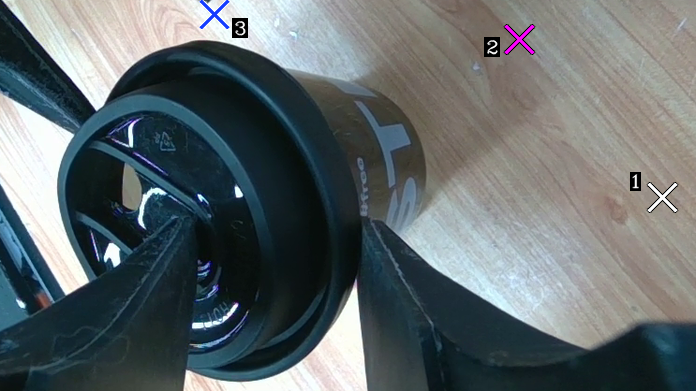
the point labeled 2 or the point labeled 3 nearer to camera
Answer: Going with the point labeled 2.
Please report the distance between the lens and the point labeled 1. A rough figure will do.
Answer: 0.20 m.
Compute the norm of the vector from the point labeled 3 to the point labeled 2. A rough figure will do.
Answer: That's roughly 0.13 m.
